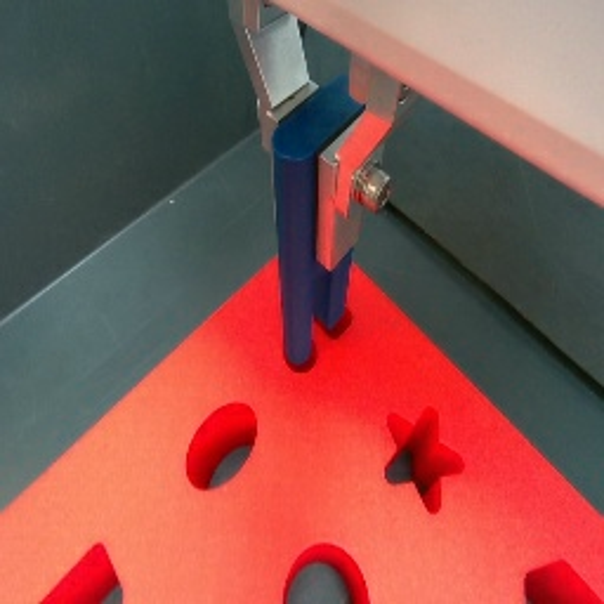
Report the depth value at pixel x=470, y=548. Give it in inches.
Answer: It's about 6.1 inches away.
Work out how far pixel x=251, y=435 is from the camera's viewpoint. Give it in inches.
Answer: The camera is 8.1 inches from pixel x=251, y=435.
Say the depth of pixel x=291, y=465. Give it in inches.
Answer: Roughly 6.7 inches from the viewpoint.
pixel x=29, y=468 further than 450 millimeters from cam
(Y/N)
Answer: N
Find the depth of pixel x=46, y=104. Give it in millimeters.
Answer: It's about 238 millimeters away.
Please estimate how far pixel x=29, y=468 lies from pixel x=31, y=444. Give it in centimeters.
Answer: Best guess: 1.1 centimeters.
